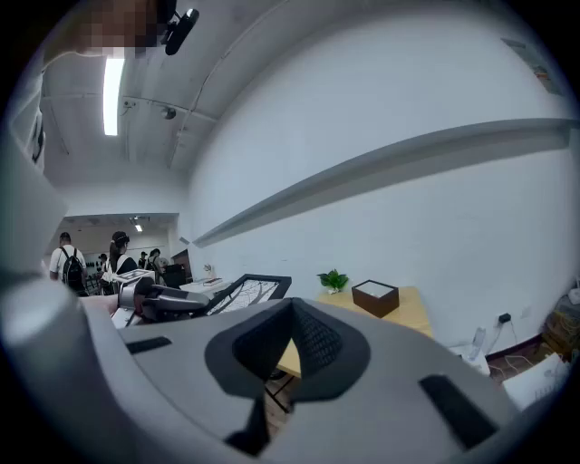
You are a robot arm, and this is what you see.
**Question:** From the camera, how far is the surface at (178, 285)?
A: 2.42 m
B: 4.55 m
**Answer:** A: 2.42 m

**Question:** Give me the depth of the surface at (402, 246).
A: 0.67 m
B: 1.41 m
**Answer:** A: 0.67 m

**Question:** Measure how far the surface at (268, 209) and the surface at (256, 271) are from each other.
A: 0.49 m
B: 0.34 m
C: 1.01 m
D: 0.71 m
**Answer:** D: 0.71 m

**Question:** From the camera, how far is the surface at (184, 122)?
A: 1.47 m
B: 2.62 m
C: 0.82 m
**Answer:** A: 1.47 m

**Question:** Of the surface at (340, 153) and the surface at (268, 209), is the latter farther from the camera?
A: Yes
B: No
**Answer:** A: Yes

